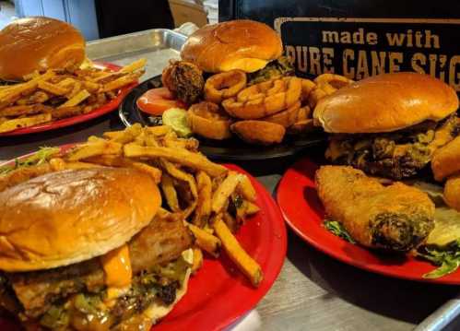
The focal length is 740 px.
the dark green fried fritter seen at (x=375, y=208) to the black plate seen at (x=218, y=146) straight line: 20.9 cm
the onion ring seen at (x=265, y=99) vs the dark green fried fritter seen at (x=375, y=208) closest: The dark green fried fritter
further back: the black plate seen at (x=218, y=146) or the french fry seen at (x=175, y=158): The black plate
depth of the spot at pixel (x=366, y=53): 87.2 cm
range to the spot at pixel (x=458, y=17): 78.6 cm
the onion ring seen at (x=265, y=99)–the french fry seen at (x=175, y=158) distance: 16.2 cm
